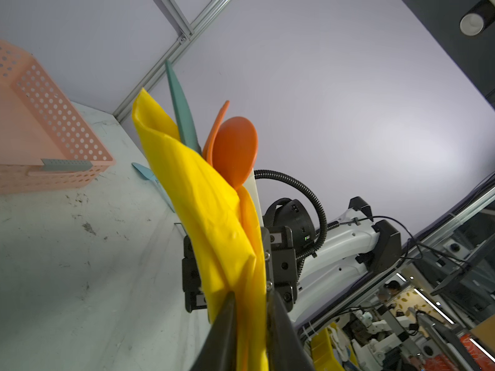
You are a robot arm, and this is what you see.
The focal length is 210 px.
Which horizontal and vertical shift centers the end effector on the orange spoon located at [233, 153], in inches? Left 0.4 in; up 1.9 in
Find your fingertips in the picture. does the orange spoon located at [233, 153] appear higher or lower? Higher
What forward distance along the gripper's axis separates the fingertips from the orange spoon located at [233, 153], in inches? 2.1 in
